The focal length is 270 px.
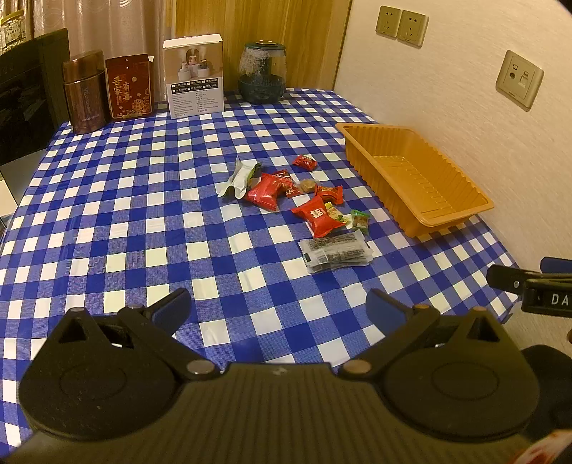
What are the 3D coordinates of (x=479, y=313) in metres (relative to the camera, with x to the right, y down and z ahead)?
(0.073, 0.032, 0.073)

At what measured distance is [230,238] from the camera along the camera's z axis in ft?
1.116

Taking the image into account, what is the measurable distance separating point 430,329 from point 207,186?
1.248 ft

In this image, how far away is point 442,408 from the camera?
0.039 m

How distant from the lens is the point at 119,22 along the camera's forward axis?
0.913 meters

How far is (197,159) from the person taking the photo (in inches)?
17.93

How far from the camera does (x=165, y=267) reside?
0.297m

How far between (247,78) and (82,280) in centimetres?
57.5

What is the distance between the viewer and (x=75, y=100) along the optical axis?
1.402ft

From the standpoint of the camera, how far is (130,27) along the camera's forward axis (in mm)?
964

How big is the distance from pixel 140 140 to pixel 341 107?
543 millimetres

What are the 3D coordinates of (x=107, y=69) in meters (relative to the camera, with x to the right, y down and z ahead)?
(-0.384, -0.353, 0.432)

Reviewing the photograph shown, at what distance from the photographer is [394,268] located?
32.6 centimetres

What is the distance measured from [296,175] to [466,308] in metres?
0.343

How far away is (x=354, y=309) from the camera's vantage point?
282 millimetres

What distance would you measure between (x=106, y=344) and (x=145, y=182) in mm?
390

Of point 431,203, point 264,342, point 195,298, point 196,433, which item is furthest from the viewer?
point 431,203

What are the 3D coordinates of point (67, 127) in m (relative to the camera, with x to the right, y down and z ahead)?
(-0.563, -0.262, 0.510)

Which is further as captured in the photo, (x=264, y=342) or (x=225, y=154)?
(x=225, y=154)

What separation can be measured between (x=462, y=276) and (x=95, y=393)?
426 mm

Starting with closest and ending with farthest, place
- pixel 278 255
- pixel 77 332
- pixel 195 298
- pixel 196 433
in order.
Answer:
pixel 196 433
pixel 77 332
pixel 195 298
pixel 278 255

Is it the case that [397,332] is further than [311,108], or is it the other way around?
[311,108]
